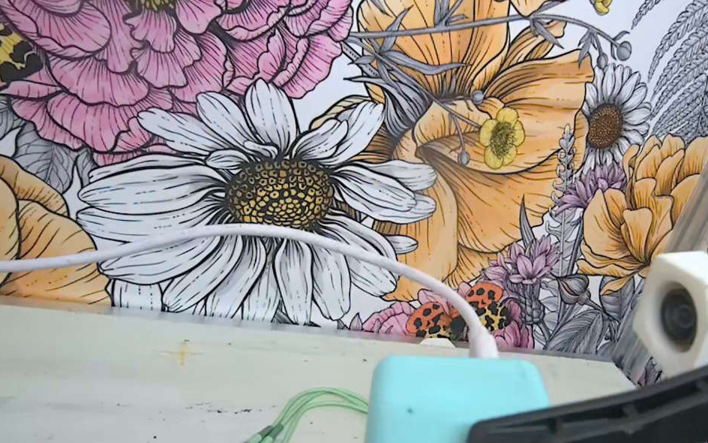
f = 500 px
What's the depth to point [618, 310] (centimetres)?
72
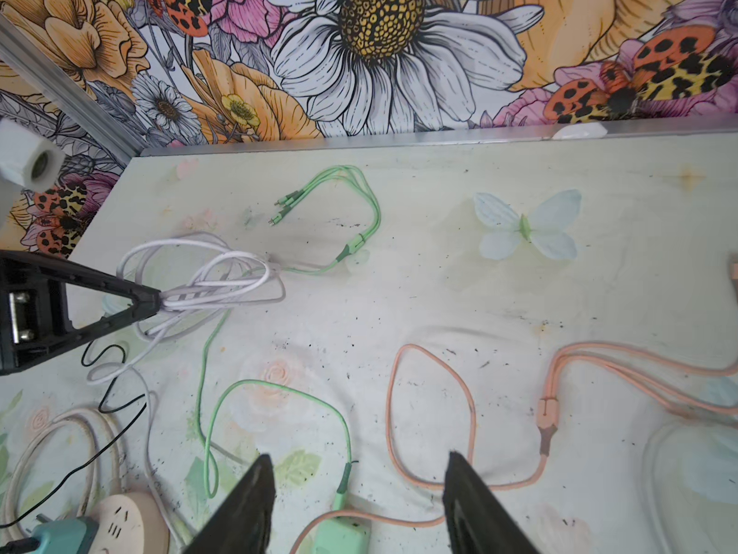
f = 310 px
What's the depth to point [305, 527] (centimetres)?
27
